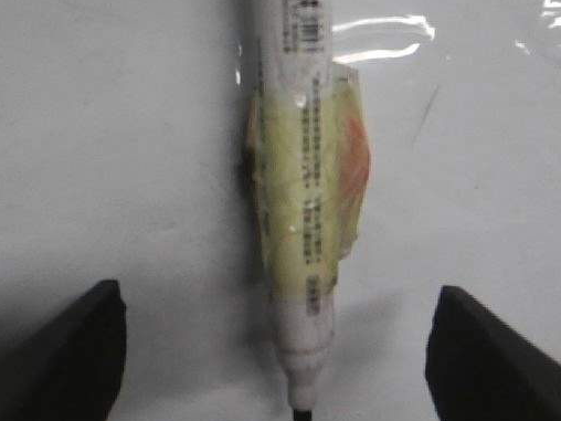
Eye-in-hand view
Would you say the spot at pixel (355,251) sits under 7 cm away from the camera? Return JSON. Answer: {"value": false}
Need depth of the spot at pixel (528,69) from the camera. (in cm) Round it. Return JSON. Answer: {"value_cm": 14}
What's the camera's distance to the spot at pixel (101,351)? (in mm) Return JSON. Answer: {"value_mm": 100}
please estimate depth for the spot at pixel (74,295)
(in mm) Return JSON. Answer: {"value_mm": 140}
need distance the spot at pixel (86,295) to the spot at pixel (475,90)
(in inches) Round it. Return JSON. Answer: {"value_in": 4}
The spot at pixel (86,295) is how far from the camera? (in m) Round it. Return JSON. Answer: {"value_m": 0.10}
